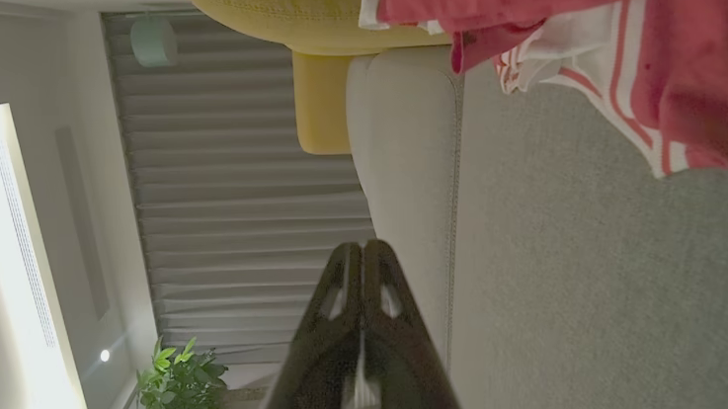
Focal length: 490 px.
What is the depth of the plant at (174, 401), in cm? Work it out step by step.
Actual size ≈ 60.8 cm
Edge pixels: (138, 404), (223, 398)
Size in pixels = √((223 - 138)² + (404 - 398)²) = 85 px
Distance from the camera = focal length × actual size / size in pixels = 490 × 60.8 / 85 = 350.5 cm
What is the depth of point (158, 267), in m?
4.17
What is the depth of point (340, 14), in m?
0.52
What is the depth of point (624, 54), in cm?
15.5
